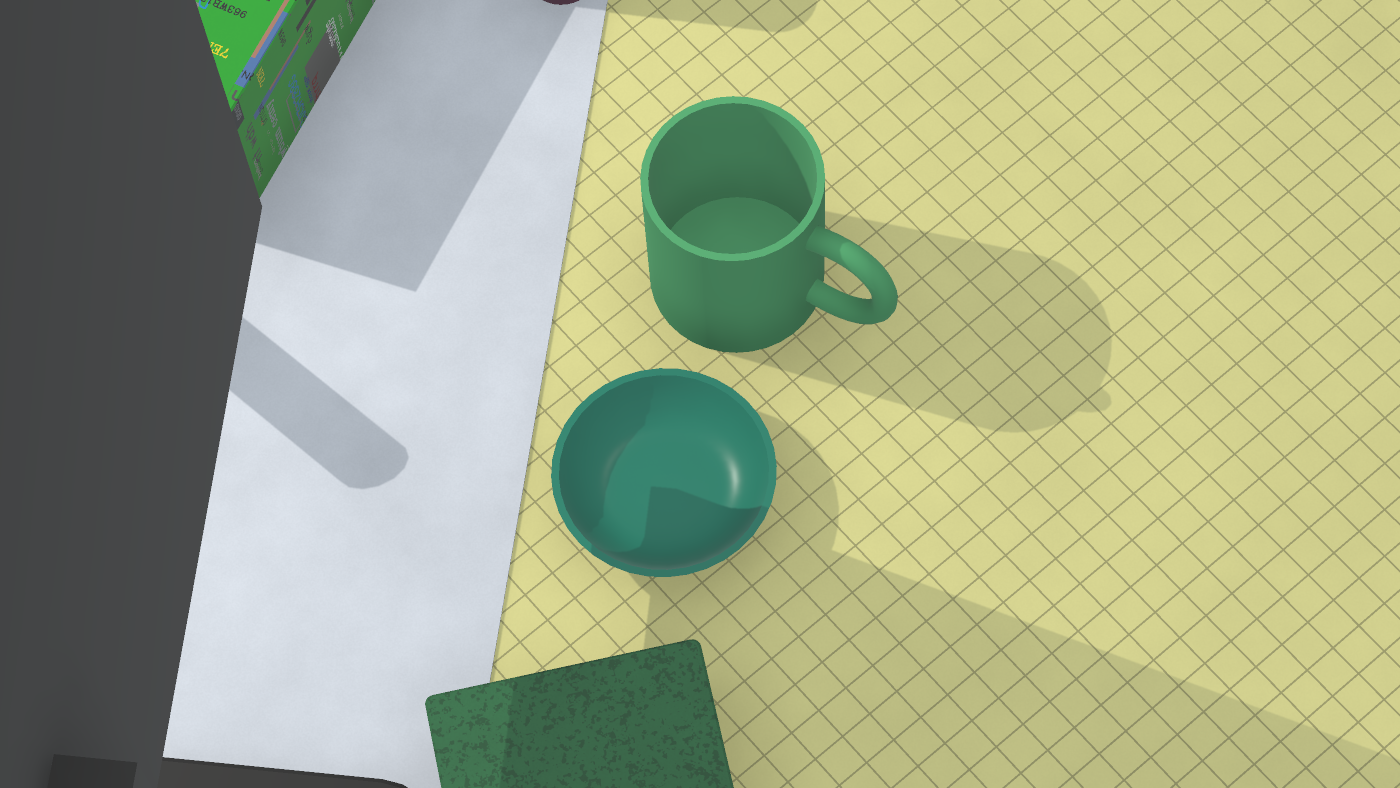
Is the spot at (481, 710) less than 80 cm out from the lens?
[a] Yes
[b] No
b
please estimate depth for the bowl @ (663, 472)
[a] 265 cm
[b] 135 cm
b
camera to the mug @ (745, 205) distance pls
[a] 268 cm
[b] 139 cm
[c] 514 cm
b
